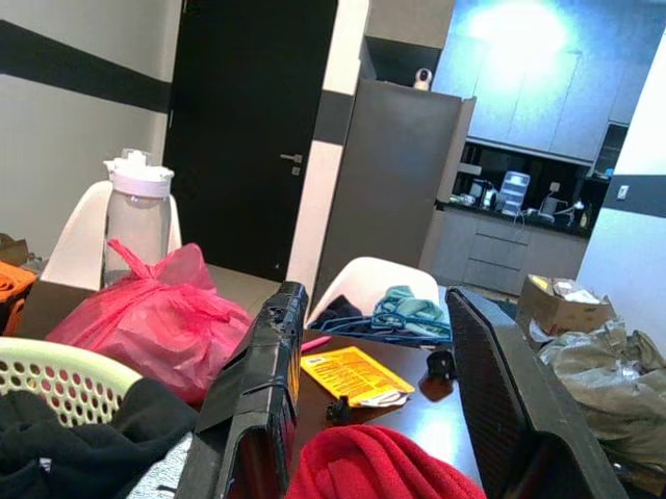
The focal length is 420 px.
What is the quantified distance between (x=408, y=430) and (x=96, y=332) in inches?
13.34

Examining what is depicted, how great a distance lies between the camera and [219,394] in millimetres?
72

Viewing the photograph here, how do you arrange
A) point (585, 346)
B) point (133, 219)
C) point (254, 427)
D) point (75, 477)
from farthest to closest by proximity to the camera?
point (585, 346), point (133, 219), point (75, 477), point (254, 427)

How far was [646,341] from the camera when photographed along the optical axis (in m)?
1.518

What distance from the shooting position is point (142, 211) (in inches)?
19.31

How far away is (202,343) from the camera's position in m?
0.417

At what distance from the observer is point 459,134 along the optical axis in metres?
1.647

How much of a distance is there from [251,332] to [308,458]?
0.747 feet

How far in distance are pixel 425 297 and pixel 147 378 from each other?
29.86 inches

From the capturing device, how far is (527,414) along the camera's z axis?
6.6 centimetres

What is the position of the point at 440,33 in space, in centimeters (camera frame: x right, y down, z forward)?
(40.0, -79.6, 158.0)

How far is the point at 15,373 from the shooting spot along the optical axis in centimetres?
32.3

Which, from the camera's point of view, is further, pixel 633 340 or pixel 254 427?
pixel 633 340

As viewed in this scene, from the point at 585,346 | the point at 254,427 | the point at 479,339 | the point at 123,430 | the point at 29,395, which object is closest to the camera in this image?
the point at 254,427

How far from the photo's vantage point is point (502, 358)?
76 mm

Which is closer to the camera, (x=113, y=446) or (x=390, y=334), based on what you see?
(x=113, y=446)

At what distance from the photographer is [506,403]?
0.070m

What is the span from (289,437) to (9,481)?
210mm

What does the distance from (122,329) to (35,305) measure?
256 mm

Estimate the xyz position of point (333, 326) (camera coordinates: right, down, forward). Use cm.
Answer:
(-0.4, 18.2, 90.7)

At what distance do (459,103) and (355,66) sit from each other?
1.419 ft

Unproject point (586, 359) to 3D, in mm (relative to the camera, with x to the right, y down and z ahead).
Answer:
(878, 407, 1453)

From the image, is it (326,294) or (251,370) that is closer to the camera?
(251,370)
